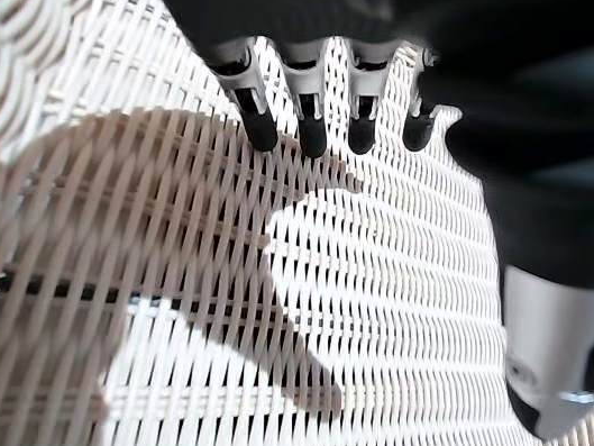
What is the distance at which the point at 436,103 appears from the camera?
0.061 m

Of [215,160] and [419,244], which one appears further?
[419,244]

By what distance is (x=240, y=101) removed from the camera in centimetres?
11.9

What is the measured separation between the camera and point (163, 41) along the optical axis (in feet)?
0.445

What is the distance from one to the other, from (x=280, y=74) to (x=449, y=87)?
0.130 metres

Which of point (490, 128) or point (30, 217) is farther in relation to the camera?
point (30, 217)

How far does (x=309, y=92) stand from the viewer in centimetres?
12.4

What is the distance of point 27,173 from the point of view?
0.095 meters

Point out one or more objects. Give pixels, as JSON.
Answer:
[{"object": "weave", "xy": [284, 340]}]

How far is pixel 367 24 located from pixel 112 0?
105 mm

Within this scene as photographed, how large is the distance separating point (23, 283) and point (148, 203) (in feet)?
0.122

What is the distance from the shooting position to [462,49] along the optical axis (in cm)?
5.1

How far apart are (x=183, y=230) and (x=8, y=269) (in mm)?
44

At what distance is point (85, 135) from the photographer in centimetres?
10.7

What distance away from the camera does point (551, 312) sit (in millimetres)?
60

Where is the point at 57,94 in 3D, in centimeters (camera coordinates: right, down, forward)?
(-6.7, -3.6, 10.6)

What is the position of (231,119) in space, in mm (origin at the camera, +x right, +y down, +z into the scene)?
(-25, -40, 143)

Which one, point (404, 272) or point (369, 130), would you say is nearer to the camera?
point (369, 130)
